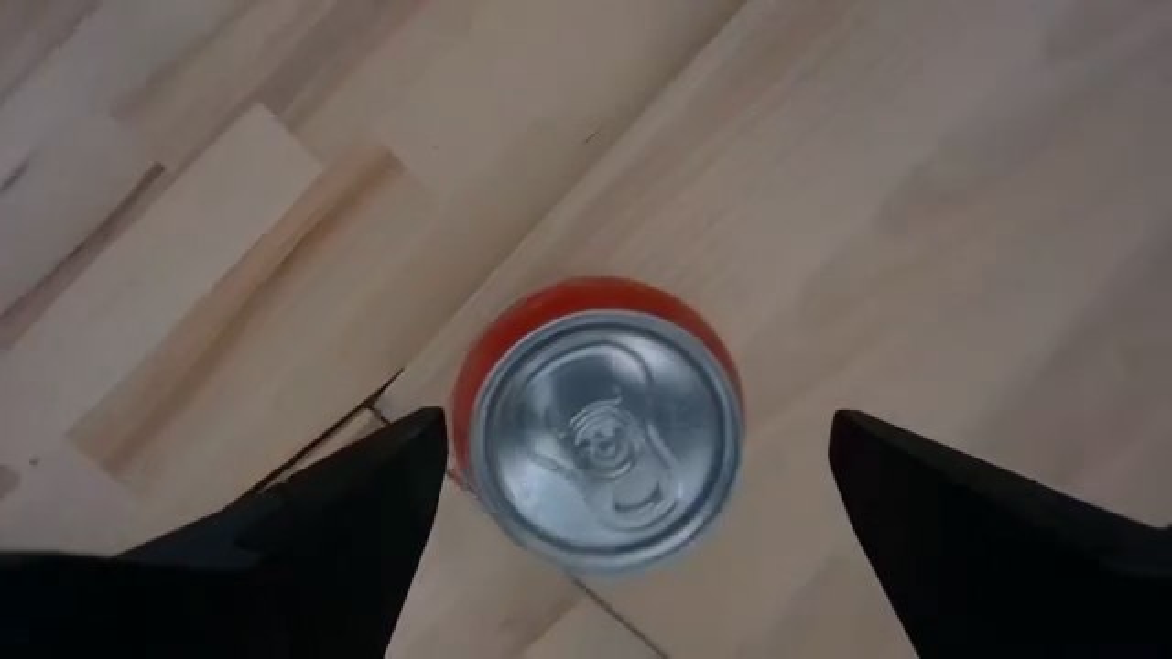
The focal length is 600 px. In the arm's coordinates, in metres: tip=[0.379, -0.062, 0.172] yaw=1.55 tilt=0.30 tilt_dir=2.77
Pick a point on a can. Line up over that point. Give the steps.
Can: at (605, 431)
Going straight down, the gripper lands at: (636, 428)
Offset right in the image ~ -0.006 m
Offset up in the image ~ -0.001 m
Image right, in the arm's axes = (cos(yaw), sin(yaw)) = (cos(1.55), sin(1.55)) = (0.021, 1.000)
Image up, in the arm's axes = (-sin(yaw), cos(yaw)) = (-1.000, 0.021)
Move = offset right * image right + offset up * image up = -0.006 * (0.021, 1.000) + (-0.001) * (-1.000, 0.021) = (0.001, -0.006) m
Goal = tip + move = (0.379, -0.062) + (0.001, -0.006) = (0.380, -0.068) m
Length of the move = sqrt(0.001**2 + (-0.006)**2) = 0.006 m
Already lined up (within 0.02 m)? 0.006 < 0.02, so yes
